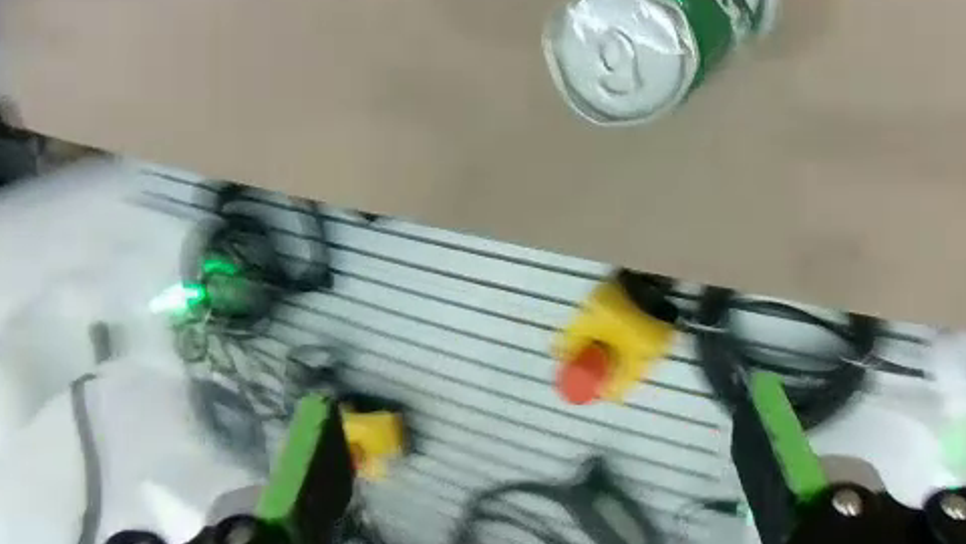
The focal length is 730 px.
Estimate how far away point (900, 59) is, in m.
0.309
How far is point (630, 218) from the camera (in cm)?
40.2
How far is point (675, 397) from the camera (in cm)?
59.2
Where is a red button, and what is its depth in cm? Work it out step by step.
Position in the image: (584, 375)
Edges: (564, 397), (609, 351)
Apparent size = √((609 − 564)² + (397 − 351)²) = 64 px
Physical size ≈ 4.8 cm
Depth = focal length × physical size / apparent size = 730 × 4.8 / 64 = 54.8 cm
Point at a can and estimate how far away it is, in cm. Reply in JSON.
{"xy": [642, 33], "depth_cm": 22.2}
